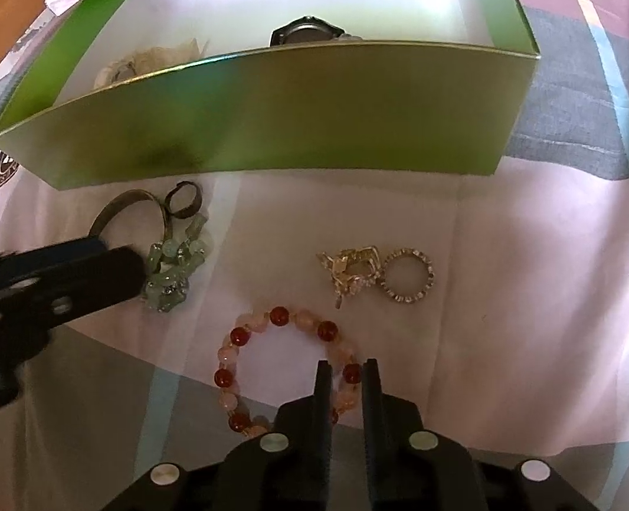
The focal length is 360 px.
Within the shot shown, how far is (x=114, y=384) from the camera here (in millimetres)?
152

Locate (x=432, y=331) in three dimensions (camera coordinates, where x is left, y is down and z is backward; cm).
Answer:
(-4.5, 2.9, -13.2)

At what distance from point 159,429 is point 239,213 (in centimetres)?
10.7

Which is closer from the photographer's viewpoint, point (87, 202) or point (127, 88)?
point (127, 88)

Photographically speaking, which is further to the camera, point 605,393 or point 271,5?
point 271,5

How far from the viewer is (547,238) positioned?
13.3cm

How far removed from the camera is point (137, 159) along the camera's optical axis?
169 millimetres

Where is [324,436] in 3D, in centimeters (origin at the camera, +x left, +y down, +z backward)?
(-0.2, 4.3, -8.0)

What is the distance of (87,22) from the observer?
196 millimetres

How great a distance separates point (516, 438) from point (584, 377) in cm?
3.7

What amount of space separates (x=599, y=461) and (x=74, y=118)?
0.271 meters

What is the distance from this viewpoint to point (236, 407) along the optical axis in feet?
0.449

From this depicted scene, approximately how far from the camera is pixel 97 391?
0.501 ft

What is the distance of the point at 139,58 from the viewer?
0.649 ft

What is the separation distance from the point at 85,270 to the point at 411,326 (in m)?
0.119

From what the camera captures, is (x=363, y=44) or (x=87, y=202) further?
(x=87, y=202)

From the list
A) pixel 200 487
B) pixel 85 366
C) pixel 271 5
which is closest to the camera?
pixel 200 487

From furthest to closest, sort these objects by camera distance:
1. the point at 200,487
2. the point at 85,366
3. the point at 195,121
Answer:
the point at 85,366, the point at 195,121, the point at 200,487

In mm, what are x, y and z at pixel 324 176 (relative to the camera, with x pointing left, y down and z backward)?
(-4, -36, -164)

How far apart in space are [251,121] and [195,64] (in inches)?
1.42

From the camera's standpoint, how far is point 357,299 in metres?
0.142

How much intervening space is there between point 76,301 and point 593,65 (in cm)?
29.6

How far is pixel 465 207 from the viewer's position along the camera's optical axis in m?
0.146
